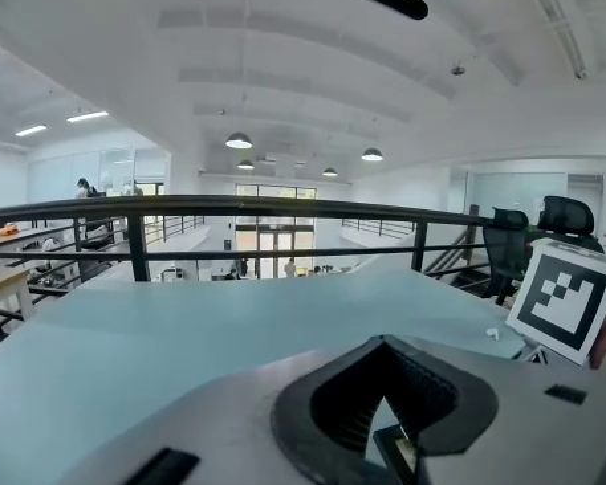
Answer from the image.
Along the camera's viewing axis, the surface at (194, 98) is 160.0 inches out.
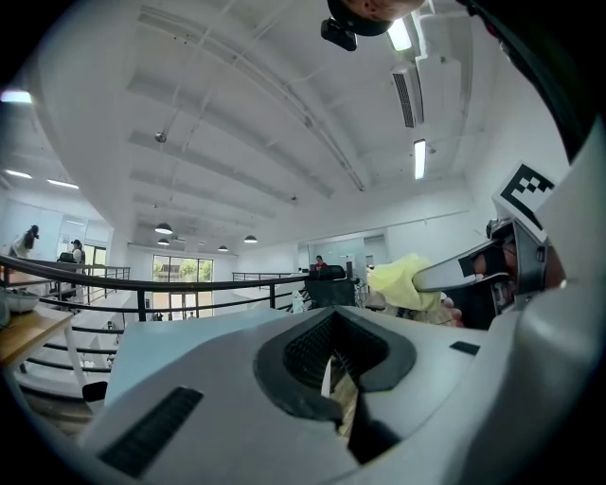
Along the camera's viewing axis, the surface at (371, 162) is 124.0 inches out.
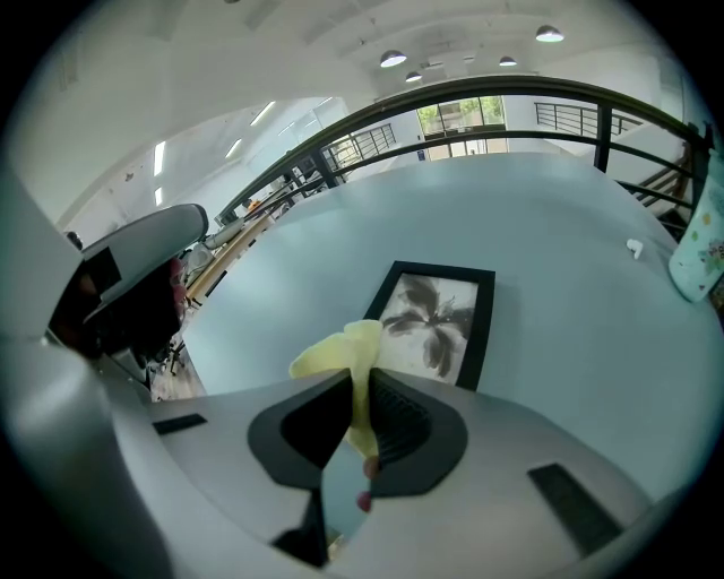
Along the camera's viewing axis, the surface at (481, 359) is 4.2 inches out.
